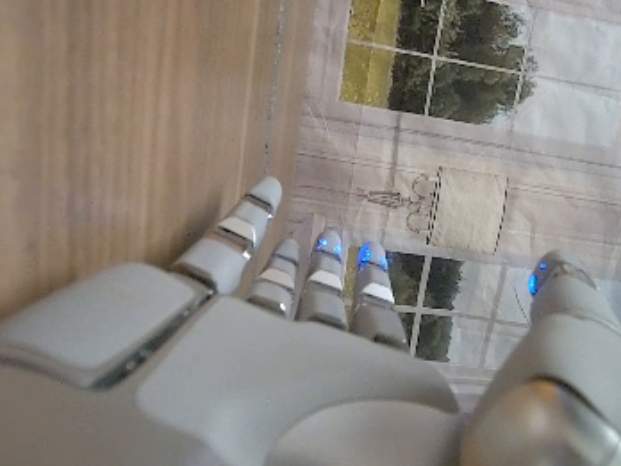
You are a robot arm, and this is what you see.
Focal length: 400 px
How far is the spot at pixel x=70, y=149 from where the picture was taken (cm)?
approx. 9.1 cm
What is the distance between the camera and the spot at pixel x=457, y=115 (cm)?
approx. 55.1 cm
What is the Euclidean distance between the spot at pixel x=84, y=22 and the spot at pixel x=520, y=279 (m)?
approx. 0.644 m
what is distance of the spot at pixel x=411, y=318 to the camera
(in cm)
approx. 62.5 cm
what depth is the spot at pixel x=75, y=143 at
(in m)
approx. 0.092 m
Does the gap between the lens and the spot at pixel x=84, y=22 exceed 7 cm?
yes
